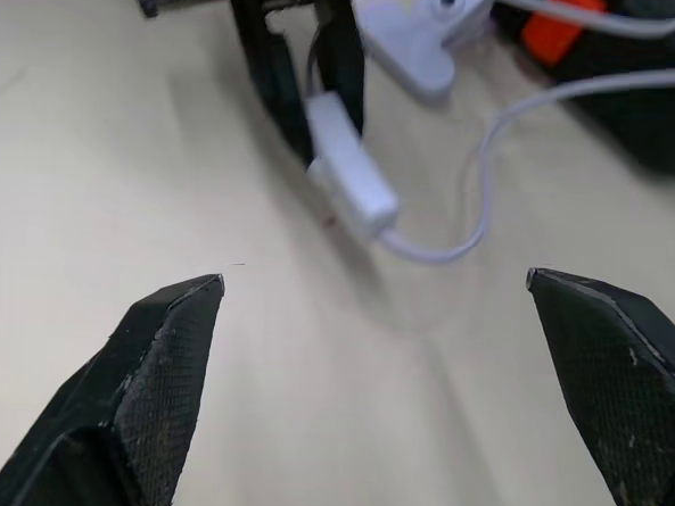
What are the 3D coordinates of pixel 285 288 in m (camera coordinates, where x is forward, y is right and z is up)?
(0.195, -0.023, -0.015)

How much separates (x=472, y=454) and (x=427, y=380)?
33 mm

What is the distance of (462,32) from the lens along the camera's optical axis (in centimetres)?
29.2

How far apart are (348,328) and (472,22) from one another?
0.22 metres

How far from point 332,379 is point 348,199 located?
72 millimetres

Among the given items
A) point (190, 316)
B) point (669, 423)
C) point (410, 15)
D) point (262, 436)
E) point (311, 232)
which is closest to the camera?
point (669, 423)

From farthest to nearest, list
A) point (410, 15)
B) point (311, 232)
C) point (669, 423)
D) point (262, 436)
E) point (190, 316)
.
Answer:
point (410, 15), point (311, 232), point (262, 436), point (190, 316), point (669, 423)

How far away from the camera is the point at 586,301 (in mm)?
80

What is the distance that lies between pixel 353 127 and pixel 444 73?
11.3cm

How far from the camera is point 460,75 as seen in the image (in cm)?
29.5

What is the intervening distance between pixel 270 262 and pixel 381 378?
69mm

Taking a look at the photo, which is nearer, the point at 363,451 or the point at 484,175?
the point at 363,451

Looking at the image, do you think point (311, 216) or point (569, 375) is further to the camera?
point (311, 216)

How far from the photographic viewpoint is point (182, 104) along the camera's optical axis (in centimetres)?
22.4

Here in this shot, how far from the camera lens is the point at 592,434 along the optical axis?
7.8 cm

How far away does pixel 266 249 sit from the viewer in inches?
7.91

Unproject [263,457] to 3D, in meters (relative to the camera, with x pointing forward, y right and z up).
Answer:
(0.155, -0.026, -0.071)

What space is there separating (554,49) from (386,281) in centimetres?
19.9

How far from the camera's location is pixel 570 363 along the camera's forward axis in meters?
0.09

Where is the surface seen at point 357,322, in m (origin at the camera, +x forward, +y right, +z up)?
(0.197, 0.009, -0.030)

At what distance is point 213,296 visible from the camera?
0.314 feet

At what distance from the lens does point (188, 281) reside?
0.09 metres

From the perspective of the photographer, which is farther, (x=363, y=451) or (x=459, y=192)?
(x=459, y=192)
